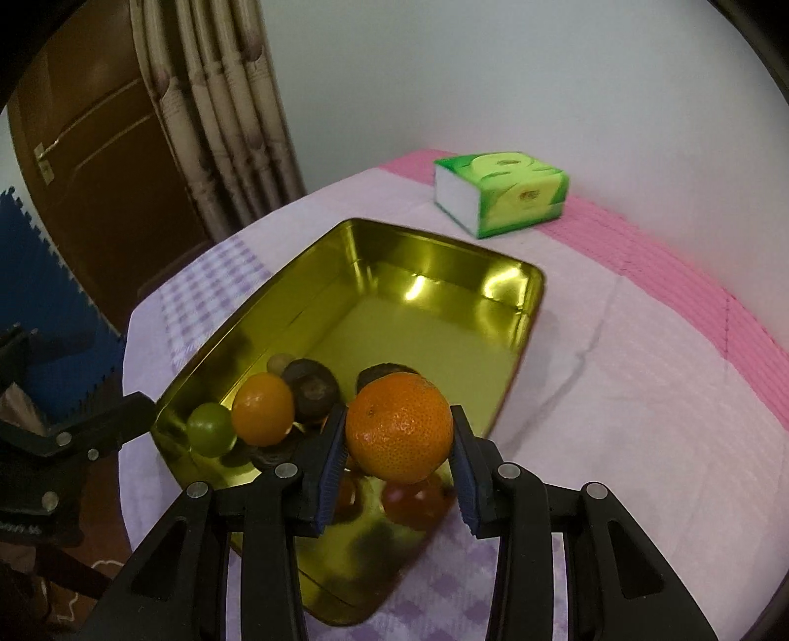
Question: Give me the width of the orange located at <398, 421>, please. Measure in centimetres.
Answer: 3.6

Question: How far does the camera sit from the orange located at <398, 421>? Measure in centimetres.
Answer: 9.2

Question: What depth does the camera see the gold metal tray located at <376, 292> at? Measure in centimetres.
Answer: 25.2

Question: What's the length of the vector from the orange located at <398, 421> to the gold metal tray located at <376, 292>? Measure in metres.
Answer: 0.172

